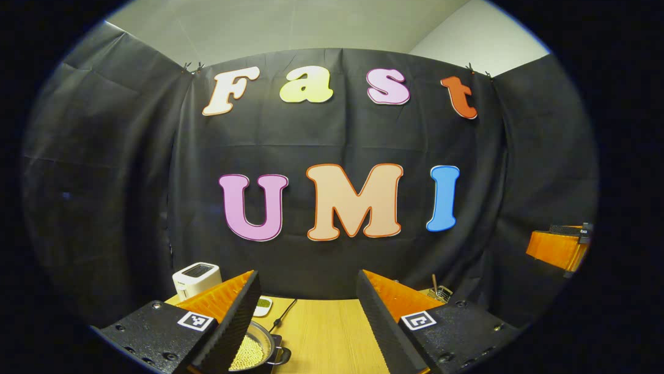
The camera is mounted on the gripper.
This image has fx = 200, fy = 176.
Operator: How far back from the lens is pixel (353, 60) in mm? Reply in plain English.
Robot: The z-distance from the camera to pixel (353, 60) is 713 mm.
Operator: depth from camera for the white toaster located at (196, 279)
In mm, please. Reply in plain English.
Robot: In camera coordinates, the white toaster located at (196, 279) has a depth of 469 mm.
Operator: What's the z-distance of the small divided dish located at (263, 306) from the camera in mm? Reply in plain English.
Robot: From where the picture was taken, the small divided dish located at (263, 306) is about 582 mm away.
